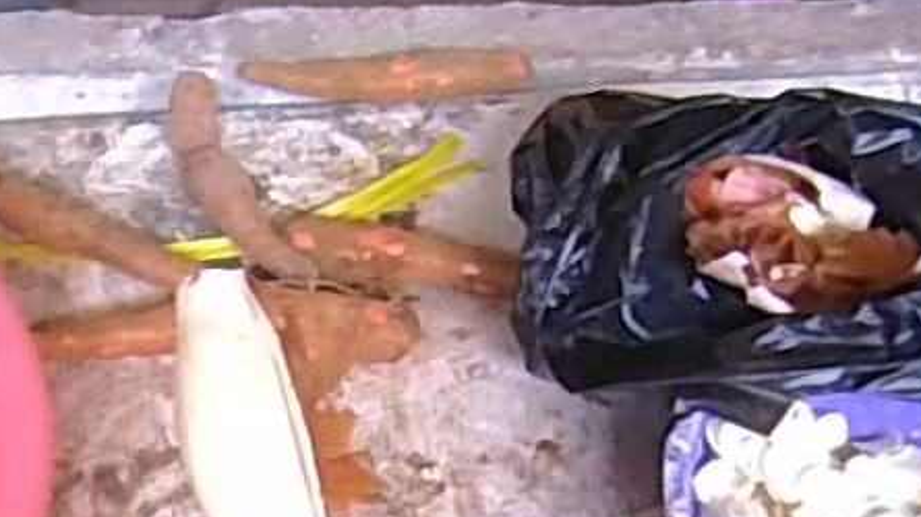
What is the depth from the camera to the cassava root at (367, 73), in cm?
85.9
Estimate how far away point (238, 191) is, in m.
0.762
